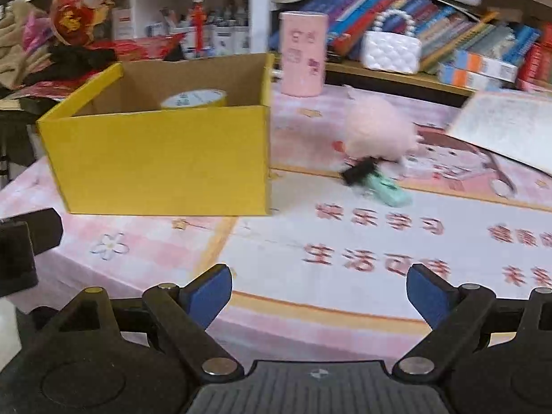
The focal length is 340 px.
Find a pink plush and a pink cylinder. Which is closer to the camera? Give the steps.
Pink plush: pixel (375, 129), depth ≈ 39.5 cm
Pink cylinder: pixel (303, 46), depth ≈ 57.3 cm
Compare the depths: 39.5 < 57.3
Closer: pink plush
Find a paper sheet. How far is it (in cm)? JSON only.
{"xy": [522, 127], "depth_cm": 50.3}
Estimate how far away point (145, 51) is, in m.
0.681
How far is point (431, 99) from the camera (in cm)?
70.8
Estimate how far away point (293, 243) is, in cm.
31.0
